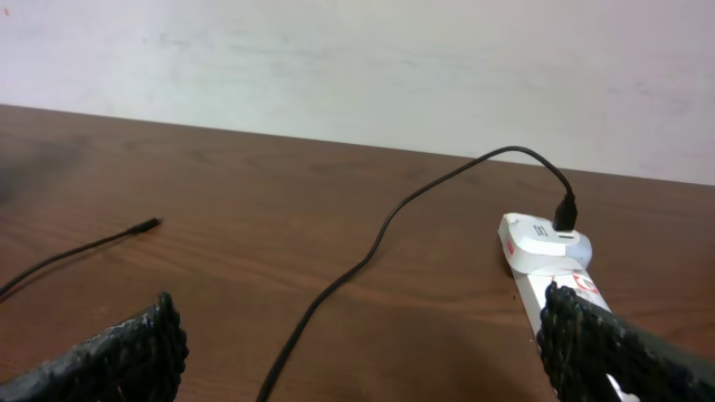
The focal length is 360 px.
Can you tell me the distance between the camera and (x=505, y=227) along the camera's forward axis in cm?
36.8

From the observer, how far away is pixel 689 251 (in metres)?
0.41

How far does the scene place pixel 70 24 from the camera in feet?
1.94

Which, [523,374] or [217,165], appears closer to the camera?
[523,374]

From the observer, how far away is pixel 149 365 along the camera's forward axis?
0.266 feet

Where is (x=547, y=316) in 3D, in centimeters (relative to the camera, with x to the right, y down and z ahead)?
(4.7, 2.9, 8.8)

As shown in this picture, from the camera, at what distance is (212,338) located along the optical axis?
0.915ft

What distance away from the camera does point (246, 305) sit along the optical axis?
30.9cm

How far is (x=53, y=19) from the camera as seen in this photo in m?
0.59

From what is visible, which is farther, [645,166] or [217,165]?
[645,166]

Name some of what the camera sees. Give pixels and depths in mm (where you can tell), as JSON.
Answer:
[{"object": "socket", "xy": [549, 251], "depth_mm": 312}, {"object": "cable", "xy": [342, 279]}, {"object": "pale wall", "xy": [358, 67], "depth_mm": 555}]

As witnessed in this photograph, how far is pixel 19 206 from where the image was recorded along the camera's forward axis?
41.4 cm

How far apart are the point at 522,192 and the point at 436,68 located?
0.22 meters

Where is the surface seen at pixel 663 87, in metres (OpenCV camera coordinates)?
(0.442, -0.160, 0.513)

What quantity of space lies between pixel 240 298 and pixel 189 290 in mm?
47

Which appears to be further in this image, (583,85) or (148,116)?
(148,116)

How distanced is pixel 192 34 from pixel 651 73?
68.2 centimetres

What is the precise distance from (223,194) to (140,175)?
0.433 feet
